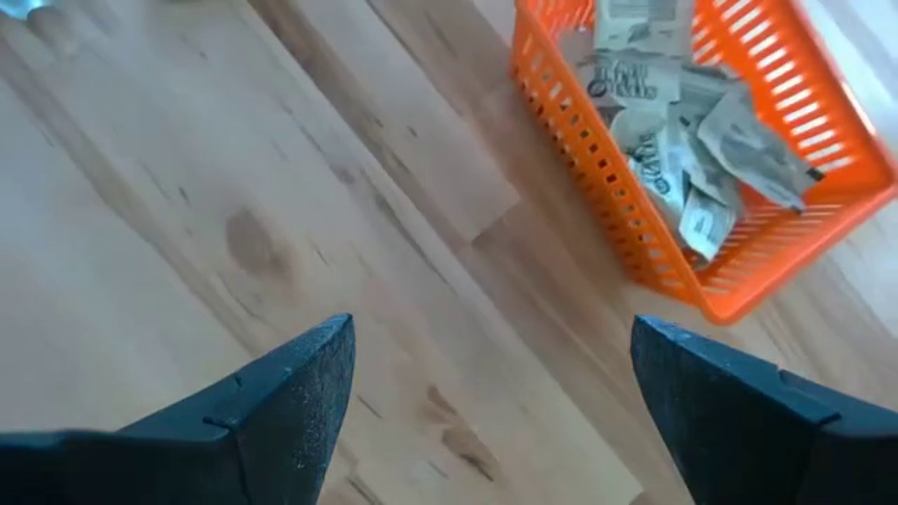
### For alignment with the bin at pixel 618,211, would you move the gripper left or right?
Easy: right.

### Determine the axial distance between the fingertips and the bin at pixel 618,211. Measure in inches.
Approx. 3.7 in.

